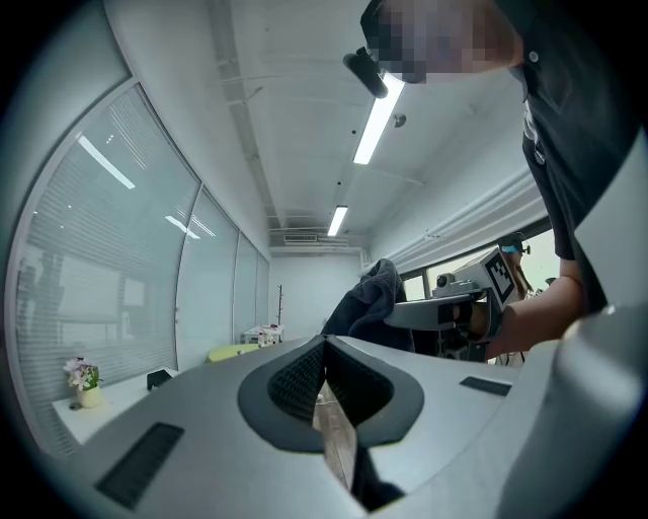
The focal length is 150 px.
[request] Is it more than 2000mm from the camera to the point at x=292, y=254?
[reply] yes
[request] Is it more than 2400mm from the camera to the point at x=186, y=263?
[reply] no
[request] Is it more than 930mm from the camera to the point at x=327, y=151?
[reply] yes
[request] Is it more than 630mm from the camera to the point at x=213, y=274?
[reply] yes
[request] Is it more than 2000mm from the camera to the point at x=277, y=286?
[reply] yes
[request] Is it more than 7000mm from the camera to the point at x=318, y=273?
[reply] no
